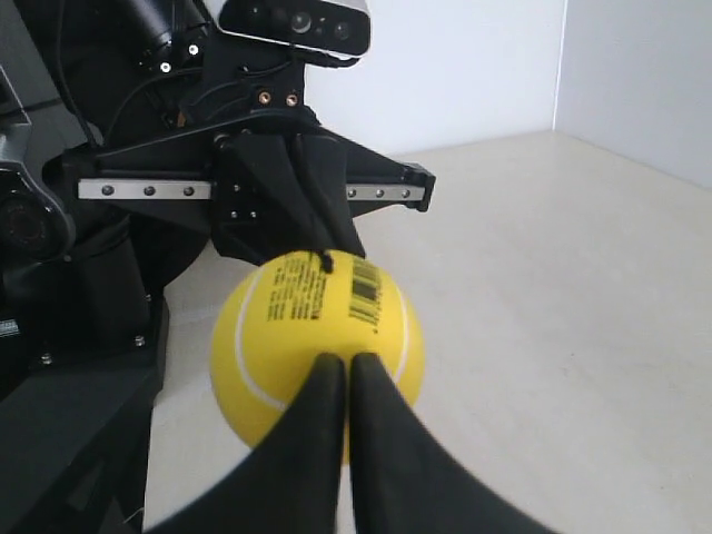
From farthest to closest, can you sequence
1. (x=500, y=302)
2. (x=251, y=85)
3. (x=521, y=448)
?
(x=500, y=302)
(x=521, y=448)
(x=251, y=85)

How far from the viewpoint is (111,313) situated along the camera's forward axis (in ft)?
1.35

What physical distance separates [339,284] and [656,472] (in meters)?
0.30

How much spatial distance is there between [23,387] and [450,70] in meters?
0.70

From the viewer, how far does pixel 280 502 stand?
2.54 inches

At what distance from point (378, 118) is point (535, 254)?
14.88 inches

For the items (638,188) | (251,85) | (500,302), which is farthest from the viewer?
(638,188)

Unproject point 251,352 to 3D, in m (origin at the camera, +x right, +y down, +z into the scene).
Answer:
(-0.022, 0.023, 0.117)

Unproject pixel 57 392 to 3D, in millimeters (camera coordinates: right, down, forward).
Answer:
(-213, 107, 397)

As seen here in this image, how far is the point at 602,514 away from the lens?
30.5cm

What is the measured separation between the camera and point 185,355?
18.12 inches

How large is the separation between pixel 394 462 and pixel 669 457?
33.6cm

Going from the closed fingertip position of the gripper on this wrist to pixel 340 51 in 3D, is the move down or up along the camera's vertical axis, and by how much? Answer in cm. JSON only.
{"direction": "up", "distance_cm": 11.4}

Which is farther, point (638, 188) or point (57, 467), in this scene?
point (638, 188)

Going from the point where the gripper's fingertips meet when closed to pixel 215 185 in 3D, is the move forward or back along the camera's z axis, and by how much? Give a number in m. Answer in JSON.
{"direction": "forward", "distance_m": 0.097}

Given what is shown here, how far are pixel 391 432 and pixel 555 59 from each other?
0.93 m

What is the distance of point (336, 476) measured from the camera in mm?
74

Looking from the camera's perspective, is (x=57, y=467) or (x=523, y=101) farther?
(x=523, y=101)

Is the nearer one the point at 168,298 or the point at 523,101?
the point at 168,298

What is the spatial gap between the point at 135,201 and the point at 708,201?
69.2 cm

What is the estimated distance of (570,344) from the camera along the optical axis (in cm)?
44.1

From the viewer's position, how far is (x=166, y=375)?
438 millimetres

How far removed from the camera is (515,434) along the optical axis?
0.36m

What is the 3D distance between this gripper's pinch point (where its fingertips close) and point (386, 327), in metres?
0.02

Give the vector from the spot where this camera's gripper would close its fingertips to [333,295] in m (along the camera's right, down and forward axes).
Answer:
(-0.004, -0.020, 0.000)

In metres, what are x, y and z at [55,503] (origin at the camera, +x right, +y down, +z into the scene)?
(-0.190, 0.166, 0.351)

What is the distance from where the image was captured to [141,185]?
213 mm
